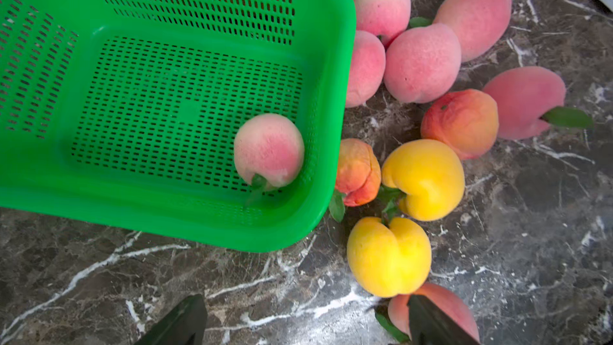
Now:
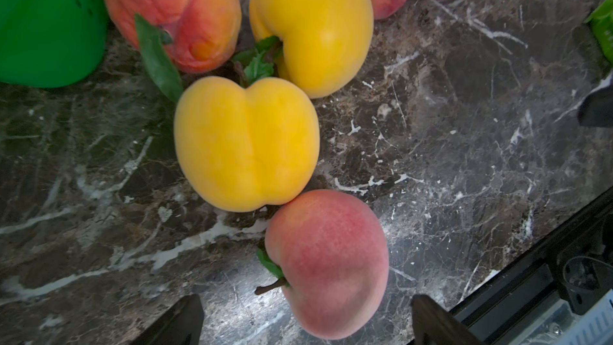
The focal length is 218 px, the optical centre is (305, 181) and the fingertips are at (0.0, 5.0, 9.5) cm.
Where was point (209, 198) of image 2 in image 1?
[369, 290]
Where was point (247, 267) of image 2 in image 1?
[370, 325]
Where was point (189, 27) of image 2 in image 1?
[359, 192]
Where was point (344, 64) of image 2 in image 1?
[444, 205]
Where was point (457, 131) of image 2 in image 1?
[528, 234]
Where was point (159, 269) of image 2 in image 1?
[317, 318]
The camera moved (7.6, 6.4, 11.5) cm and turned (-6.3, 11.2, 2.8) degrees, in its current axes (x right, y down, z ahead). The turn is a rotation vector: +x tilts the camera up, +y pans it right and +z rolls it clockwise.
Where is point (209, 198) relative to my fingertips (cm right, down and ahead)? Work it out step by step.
In image 1: (369, 290)
Lens distortion: small
Corrected for the turn = (369, 290) rotated by (6.3, -11.2, -2.8) degrees = (327, 256)
Shift in x = 327 - 209 = 118 px
Pixels from centre = 327 - 305 = 22 px
Depth = (focal length * move right - pixels from centre * move ahead) / shift = (218 * 7.6 - 22 * 11.5) / 118 = (1656.8 - 253) / 118 = 1403.8 / 118 = 11.9 cm
Right of the camera = (x - centre x) * depth / focal length = (209 - 305) * 11.9 / 218 = -5.2 cm
Down from the camera = (y - centre y) * depth / focal length = (198 - 181) * 11.9 / 218 = 0.9 cm
From the fingertips = (right, down, depth) - fingertips = (-5.2, 0.9, 11.9) - (0.0, 5.0, 9.5) = (-5.2, -4.1, 2.4) cm
If I closed now, would that point be between the fingertips? no
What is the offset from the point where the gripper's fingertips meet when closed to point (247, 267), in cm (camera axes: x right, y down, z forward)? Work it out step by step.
In image 1: (370, 325)
Lens distortion: small
Corrected for the turn = (370, 325) rotated by (6.3, -11.2, -2.8) degrees = (329, 286)
Shift in x = 329 - 247 = 82 px
Pixels from centre = 329 - 305 = 24 px
Depth = (focal length * move right - pixels from centre * move ahead) / shift = (218 * 7.6 - 24 * 11.5) / 82 = (1656.8 - 276) / 82 = 1380.8 / 82 = 16.8 cm
Right of the camera: about -4.4 cm
Down from the camera: about 6.1 cm
From the fingertips = (right, down, depth) - fingertips = (-4.4, 6.1, 16.8) - (0.0, 5.0, 9.5) = (-4.4, 1.1, 7.3) cm
If I closed now, would that point be between the fingertips? no
